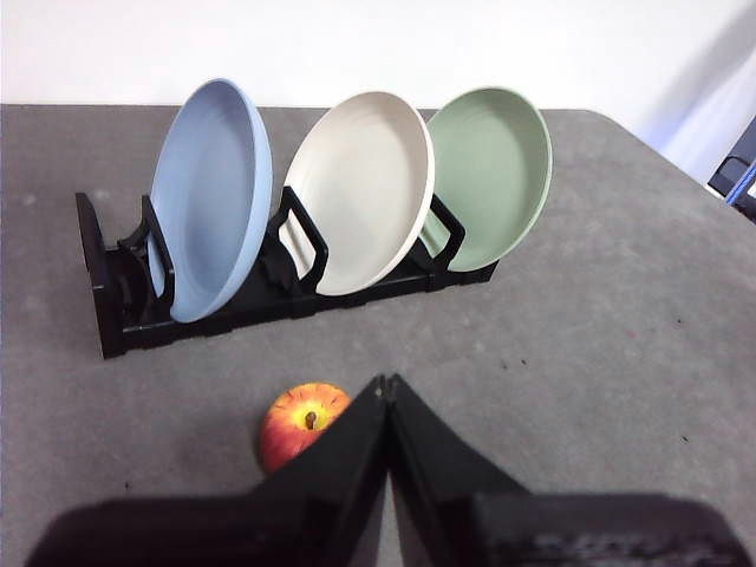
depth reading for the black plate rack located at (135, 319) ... 17.4 in
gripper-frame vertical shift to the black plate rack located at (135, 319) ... Down by 4.4 in
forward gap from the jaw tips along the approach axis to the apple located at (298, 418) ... 7.9 in
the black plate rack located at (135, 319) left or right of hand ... Left
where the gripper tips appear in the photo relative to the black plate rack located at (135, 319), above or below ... Below
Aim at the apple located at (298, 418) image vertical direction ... Down
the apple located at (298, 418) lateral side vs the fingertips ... Left
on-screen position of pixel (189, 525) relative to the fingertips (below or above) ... Below
